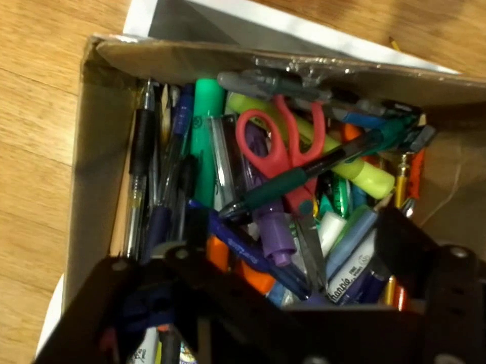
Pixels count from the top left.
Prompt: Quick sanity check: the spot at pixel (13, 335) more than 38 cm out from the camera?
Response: yes

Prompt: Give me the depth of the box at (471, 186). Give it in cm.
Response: 19.5

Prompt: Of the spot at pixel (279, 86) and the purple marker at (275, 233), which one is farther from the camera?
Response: purple marker at (275, 233)

